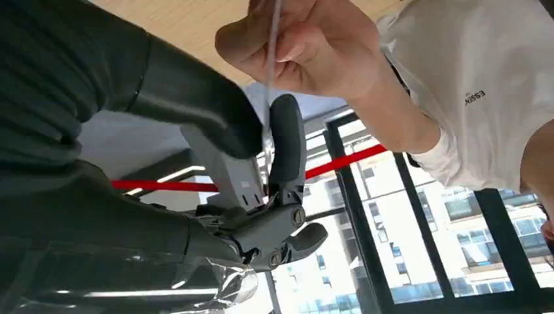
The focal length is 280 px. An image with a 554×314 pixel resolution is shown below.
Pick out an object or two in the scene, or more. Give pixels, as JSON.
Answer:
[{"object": "card", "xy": [268, 58]}]

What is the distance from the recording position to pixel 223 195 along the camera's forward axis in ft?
3.53

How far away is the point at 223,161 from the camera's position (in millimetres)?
1071

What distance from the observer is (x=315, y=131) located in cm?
271.1
